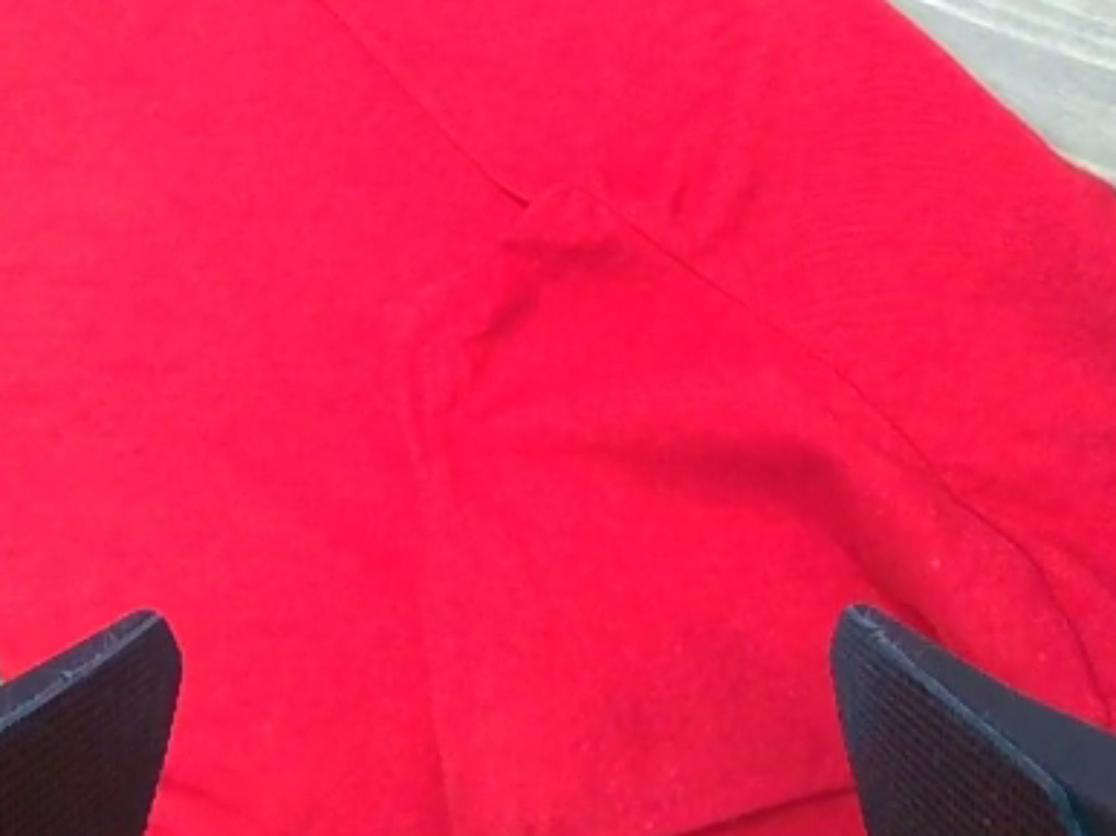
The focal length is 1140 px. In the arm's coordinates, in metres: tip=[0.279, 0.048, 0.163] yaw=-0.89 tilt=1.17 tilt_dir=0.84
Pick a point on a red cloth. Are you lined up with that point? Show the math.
Red cloth: at (371, 232)
Going straight down, the gripper lands at: (720, 710)
Gap right in the image ~ -0.102 m
Gap up in the image ~ 0.150 m
Image right, in the arm's axes = (cos(yaw), sin(yaw)) = (cos(-0.89), sin(-0.89)) = (0.629, -0.777)
Image up, in the arm's axes = (-sin(yaw), cos(yaw)) = (0.777, 0.629)
Move = gap right * image right + gap up * image up = -0.102 * (0.629, -0.777) + 0.150 * (0.777, 0.629) = (0.052, 0.174) m
Target = tip + move = (0.279, 0.048) + (0.052, 0.174) = (0.331, 0.222) m
Distance to move = sqrt(0.052**2 + 0.174**2) = 0.182 m
Lined up (within 0.02 m)? 0.182 >= 0.02, so no
